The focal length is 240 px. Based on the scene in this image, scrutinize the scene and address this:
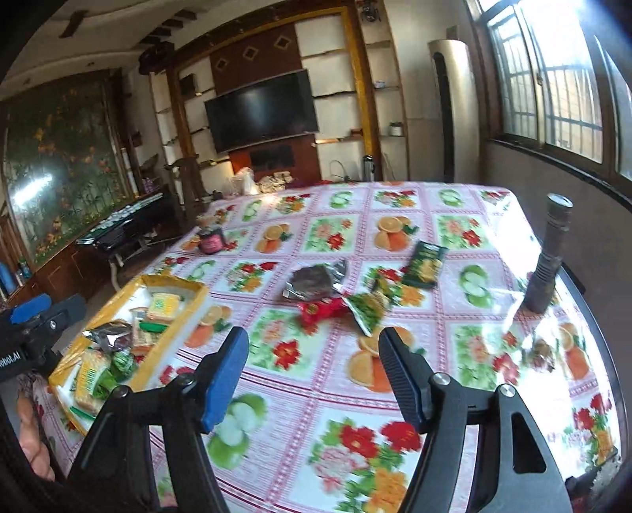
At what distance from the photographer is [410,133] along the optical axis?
1.813 metres

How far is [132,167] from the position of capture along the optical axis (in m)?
2.511

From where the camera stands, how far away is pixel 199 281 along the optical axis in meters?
0.428

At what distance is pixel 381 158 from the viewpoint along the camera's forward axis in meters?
2.066

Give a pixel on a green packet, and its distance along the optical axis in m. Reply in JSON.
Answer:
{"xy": [367, 312], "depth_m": 0.269}

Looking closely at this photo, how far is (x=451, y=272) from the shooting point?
319 millimetres

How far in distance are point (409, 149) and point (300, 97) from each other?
44.39 inches

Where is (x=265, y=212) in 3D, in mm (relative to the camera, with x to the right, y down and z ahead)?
(-117, -135, 587)

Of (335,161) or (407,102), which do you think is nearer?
(407,102)

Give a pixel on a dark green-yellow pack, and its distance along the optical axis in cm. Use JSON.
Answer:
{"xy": [426, 263], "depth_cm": 33.3}

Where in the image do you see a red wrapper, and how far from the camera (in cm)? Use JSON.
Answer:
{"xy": [320, 310], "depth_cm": 28.9}

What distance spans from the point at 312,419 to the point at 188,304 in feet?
0.924

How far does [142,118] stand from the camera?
7.671ft

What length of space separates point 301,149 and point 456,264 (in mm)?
2346

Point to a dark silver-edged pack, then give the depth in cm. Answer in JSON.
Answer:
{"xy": [316, 281], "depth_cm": 32.2}

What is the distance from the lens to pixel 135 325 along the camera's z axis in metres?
0.272

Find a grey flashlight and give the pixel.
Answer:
[549, 261]

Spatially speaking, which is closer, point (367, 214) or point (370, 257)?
point (370, 257)

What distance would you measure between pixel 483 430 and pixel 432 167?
233.8cm

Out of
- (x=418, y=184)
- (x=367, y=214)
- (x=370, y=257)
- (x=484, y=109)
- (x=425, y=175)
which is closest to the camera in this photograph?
(x=370, y=257)

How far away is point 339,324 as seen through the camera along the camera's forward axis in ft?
0.938

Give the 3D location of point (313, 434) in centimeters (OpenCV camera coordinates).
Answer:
(0.1, 14.6, 17.6)
